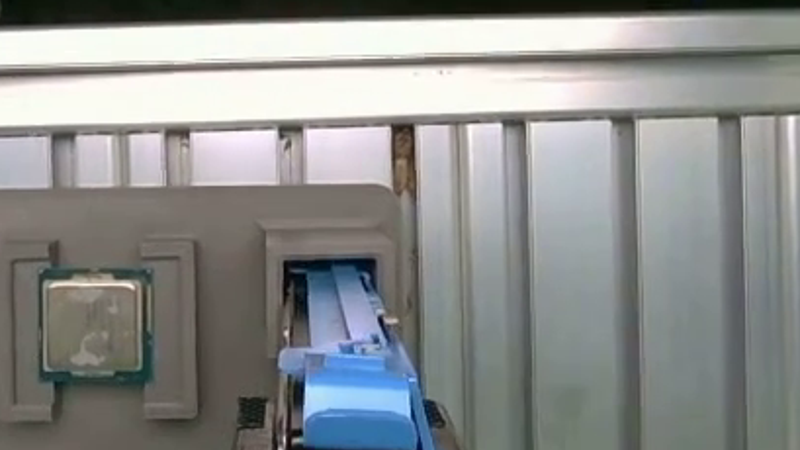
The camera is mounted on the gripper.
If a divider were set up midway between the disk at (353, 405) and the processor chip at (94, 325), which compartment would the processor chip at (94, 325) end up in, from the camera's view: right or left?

left

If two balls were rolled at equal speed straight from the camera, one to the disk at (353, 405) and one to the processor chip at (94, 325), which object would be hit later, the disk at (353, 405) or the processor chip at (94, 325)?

the processor chip

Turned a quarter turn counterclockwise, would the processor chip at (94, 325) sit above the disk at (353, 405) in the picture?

no

